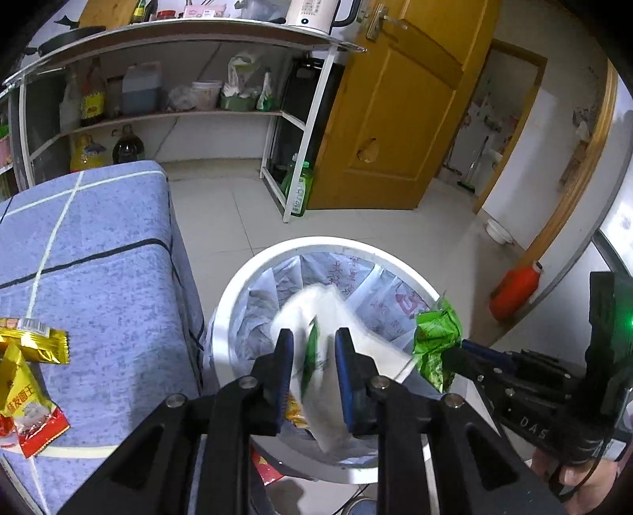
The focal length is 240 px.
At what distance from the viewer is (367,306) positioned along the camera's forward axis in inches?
11.60

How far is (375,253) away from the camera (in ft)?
0.91

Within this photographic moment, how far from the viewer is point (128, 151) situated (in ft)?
2.22

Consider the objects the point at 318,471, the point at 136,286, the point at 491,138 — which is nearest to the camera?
the point at 318,471

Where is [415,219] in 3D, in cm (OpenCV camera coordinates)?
(61.6, -31.8, 135.6)

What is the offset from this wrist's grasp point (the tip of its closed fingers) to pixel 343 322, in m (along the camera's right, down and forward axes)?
(0.017, -0.007, 0.002)

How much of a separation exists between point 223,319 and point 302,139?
0.74 metres

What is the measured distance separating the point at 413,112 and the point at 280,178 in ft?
2.32

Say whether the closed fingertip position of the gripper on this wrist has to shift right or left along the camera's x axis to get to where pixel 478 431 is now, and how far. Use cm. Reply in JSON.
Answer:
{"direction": "right", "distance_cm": 4.9}

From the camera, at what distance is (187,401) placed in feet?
0.21

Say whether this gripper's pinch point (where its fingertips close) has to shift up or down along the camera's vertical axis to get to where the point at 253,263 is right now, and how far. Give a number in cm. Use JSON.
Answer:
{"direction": "up", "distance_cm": 4.2}

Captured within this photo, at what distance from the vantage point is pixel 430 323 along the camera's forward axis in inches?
6.22

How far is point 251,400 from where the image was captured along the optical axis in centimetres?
7.1

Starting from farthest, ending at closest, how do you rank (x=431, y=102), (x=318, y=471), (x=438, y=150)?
1. (x=438, y=150)
2. (x=431, y=102)
3. (x=318, y=471)

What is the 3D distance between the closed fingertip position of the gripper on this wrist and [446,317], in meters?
0.10

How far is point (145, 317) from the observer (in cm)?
13.2

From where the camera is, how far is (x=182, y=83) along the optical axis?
2.205 ft

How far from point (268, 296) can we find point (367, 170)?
38.93 inches

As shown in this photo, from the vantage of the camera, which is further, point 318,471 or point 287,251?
point 287,251

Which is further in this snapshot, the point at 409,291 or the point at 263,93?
the point at 263,93

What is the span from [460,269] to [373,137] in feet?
2.59

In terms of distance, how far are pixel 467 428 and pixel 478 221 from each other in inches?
94.03

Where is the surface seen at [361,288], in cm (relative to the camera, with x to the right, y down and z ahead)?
(5.8, 2.0, 28.8)

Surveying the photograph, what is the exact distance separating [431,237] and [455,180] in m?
2.00

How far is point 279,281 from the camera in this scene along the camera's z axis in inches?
9.95

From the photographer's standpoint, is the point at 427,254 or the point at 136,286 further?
the point at 427,254

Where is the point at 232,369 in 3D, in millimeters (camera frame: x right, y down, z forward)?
(-54, 65, 148)
